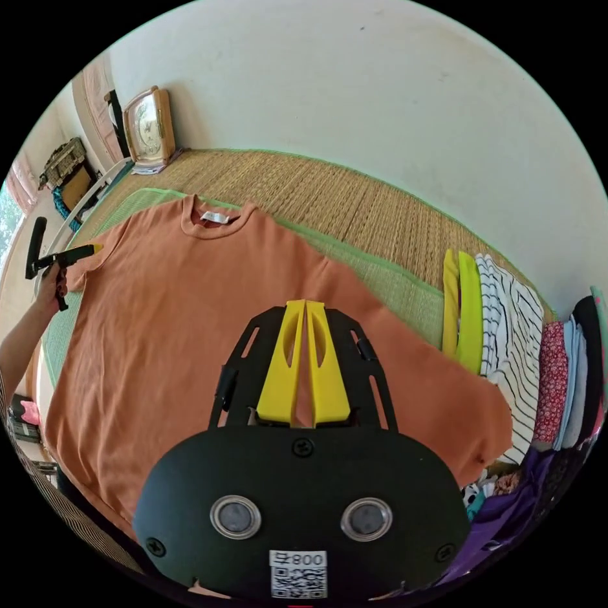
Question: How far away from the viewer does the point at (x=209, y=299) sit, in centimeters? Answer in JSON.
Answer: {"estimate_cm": 31.7}

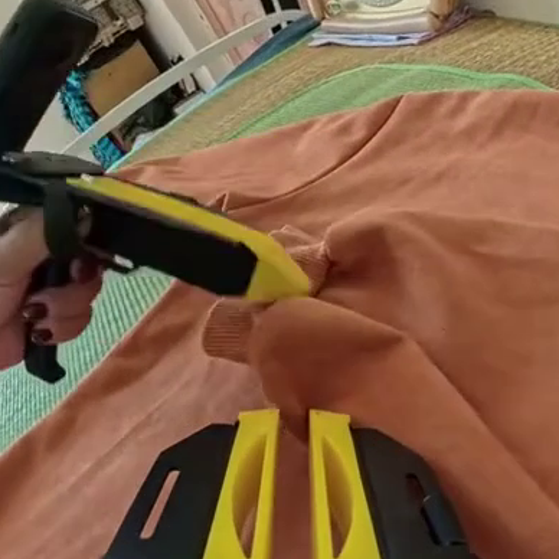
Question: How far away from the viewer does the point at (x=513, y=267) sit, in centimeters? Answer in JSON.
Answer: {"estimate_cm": 24.9}

